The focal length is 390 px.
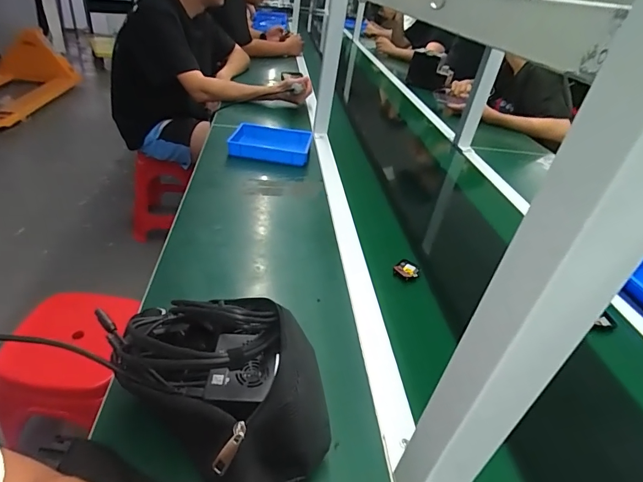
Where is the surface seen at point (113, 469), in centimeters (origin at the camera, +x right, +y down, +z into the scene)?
(-19.3, 21.1, 35.1)

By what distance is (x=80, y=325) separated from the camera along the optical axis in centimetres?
83.4

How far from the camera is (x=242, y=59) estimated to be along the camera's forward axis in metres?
1.650

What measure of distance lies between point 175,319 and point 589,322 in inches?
13.53

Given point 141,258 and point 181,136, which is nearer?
point 181,136

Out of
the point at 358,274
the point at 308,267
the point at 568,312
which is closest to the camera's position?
the point at 568,312

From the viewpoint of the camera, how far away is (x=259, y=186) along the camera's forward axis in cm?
85.1

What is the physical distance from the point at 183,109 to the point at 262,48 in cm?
75.8

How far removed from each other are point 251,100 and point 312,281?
0.853 meters

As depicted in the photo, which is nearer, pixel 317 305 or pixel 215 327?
pixel 215 327

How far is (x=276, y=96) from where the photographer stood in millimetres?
1209

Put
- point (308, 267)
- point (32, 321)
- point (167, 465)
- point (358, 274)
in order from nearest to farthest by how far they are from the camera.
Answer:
1. point (167, 465)
2. point (308, 267)
3. point (32, 321)
4. point (358, 274)

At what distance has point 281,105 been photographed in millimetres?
1314

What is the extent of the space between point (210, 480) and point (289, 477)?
0.070 meters

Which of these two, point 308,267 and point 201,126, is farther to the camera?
point 201,126

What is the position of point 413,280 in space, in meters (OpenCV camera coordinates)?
(0.148, 0.064, 0.659)

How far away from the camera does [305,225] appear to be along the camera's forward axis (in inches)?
28.81

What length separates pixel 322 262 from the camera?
2.100 ft

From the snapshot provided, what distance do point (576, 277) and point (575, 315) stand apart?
1.07 inches

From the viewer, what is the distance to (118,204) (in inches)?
72.45

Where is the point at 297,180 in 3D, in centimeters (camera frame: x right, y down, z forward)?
(-5.8, -13.9, 89.4)

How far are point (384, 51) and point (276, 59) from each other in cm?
71.1

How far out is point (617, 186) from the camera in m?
0.177
